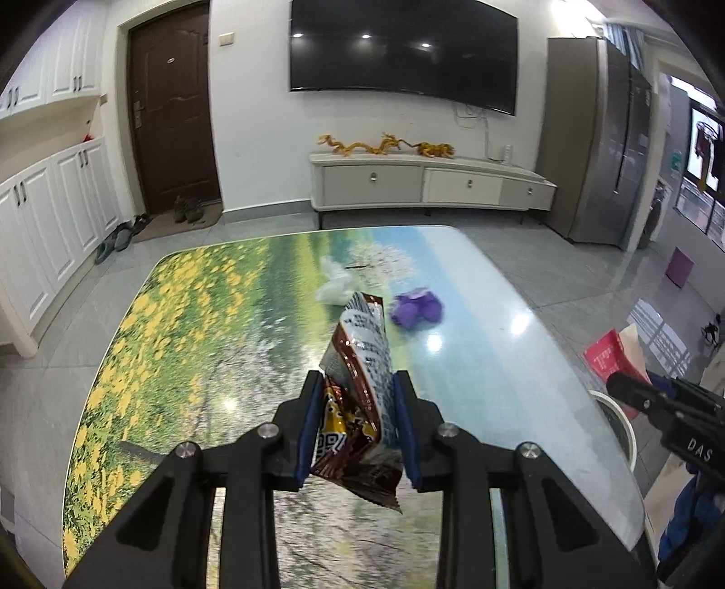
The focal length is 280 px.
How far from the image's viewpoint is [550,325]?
3.234 ft

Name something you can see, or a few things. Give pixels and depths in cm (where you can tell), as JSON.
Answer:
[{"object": "brown door", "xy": [175, 109], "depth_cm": 147.6}, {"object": "long low cabinet", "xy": [431, 184], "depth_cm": 152.3}, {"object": "dark television", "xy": [403, 50]}]

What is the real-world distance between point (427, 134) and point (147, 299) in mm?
1845

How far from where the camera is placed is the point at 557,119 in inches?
54.56

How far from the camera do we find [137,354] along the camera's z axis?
10.34 inches

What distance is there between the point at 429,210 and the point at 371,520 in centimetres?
191.9

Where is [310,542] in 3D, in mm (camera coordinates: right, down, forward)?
(-34, 167, 141)

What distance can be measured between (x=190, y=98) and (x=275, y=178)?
120.0 cm

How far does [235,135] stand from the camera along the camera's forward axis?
4.409 ft

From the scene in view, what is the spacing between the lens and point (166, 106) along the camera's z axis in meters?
1.429

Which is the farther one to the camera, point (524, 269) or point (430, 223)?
point (430, 223)

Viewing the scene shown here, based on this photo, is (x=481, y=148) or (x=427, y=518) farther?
(x=481, y=148)

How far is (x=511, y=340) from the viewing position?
0.956 ft

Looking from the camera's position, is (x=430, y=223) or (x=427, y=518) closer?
(x=427, y=518)

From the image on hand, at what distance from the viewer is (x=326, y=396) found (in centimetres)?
10.6

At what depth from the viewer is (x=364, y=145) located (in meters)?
1.463

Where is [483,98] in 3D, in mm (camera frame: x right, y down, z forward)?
(853, -1406, 1365)

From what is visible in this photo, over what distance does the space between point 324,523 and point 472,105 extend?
213.8cm
